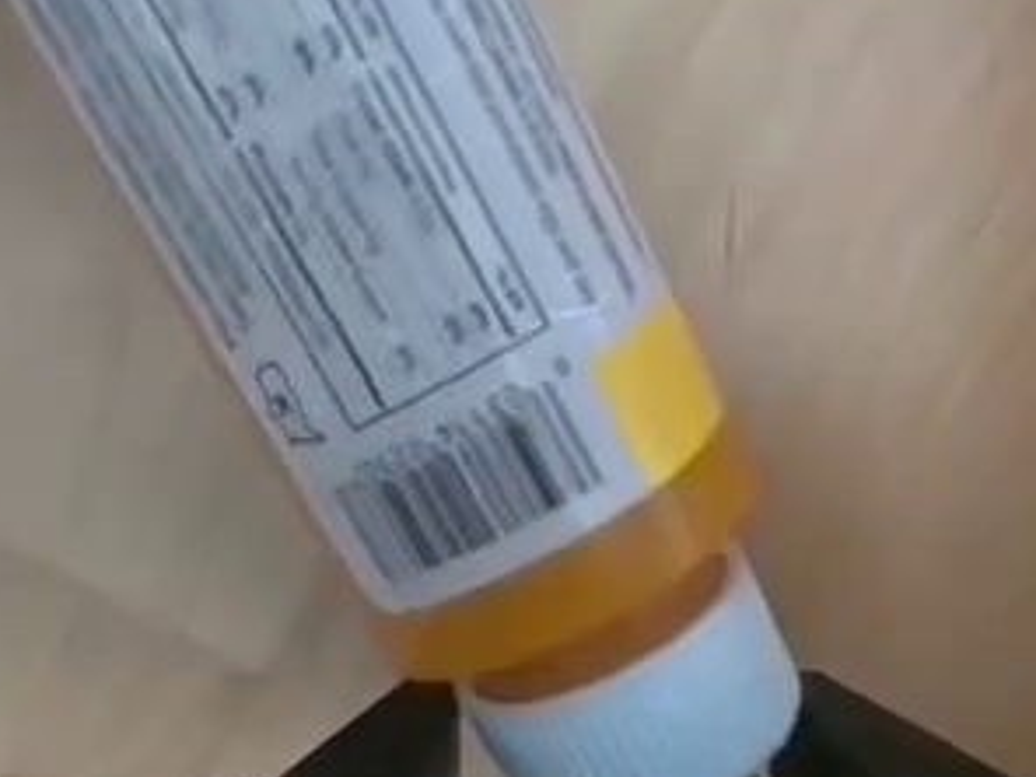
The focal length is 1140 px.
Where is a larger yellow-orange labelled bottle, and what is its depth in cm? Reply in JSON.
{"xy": [400, 250], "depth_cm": 7.5}
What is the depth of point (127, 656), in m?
0.12
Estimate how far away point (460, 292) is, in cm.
7.6
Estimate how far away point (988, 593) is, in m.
0.12
